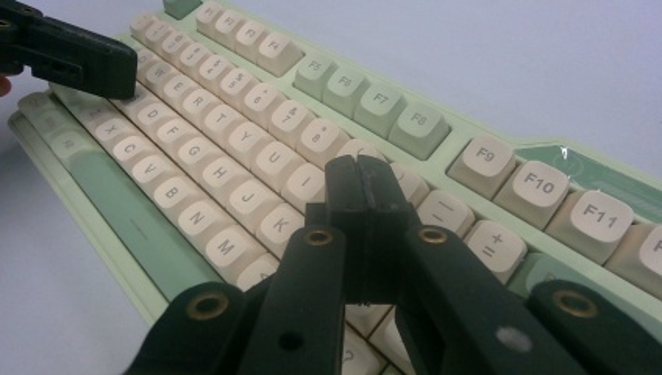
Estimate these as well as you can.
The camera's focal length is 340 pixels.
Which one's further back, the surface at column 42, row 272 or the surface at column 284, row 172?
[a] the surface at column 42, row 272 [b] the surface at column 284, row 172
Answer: a
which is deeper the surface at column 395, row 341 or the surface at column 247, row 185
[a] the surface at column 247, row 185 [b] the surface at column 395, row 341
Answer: a
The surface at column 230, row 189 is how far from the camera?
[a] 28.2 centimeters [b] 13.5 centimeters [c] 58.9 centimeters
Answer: b
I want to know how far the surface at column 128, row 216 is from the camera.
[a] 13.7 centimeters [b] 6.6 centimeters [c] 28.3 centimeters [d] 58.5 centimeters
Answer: a
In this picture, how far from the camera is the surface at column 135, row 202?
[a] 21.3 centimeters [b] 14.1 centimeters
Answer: b
